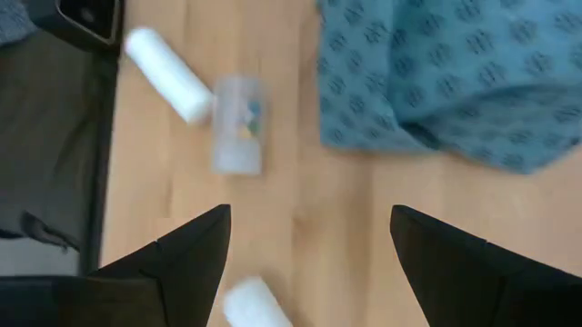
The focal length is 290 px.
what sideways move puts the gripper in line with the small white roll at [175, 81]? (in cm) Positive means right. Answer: -9.1
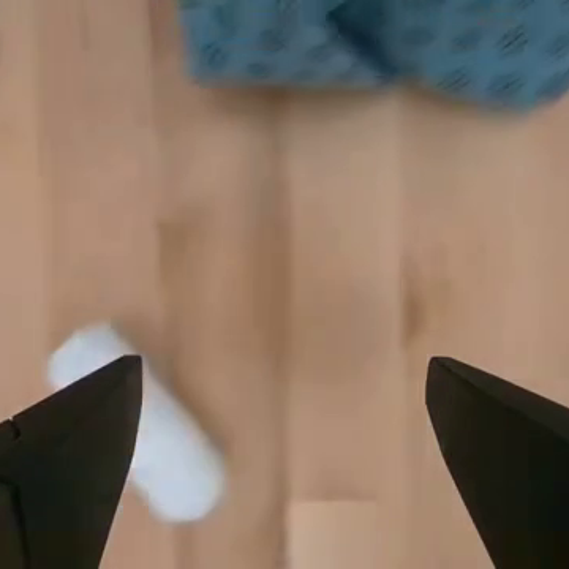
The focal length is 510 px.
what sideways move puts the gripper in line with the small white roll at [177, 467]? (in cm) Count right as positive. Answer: -3.6
